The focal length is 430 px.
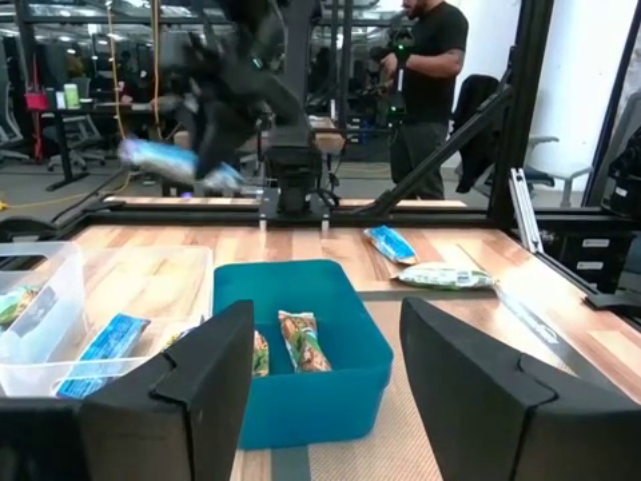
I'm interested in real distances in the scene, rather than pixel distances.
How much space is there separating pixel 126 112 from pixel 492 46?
274.7 cm

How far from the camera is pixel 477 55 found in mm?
3266

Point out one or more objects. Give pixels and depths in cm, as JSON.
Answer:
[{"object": "table", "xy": [362, 318], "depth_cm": 36.2}]

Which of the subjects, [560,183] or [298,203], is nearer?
[298,203]

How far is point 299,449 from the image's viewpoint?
0.986ft

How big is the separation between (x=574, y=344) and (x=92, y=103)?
365.2 centimetres

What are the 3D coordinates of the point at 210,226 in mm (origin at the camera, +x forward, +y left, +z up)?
(761, 197, 25)

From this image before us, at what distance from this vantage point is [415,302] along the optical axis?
102 millimetres

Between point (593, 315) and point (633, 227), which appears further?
point (633, 227)

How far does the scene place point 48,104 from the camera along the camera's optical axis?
10.647 ft

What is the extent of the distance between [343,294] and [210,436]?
348 mm

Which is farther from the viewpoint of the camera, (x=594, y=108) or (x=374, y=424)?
(x=594, y=108)

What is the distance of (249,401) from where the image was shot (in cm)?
27.3

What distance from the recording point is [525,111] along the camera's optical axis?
0.742 metres

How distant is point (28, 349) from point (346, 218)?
554mm

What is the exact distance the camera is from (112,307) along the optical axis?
47.2 centimetres

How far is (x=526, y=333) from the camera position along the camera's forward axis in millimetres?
463

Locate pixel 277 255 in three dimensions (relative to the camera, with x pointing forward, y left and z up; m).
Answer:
(0.641, 0.066, -0.023)
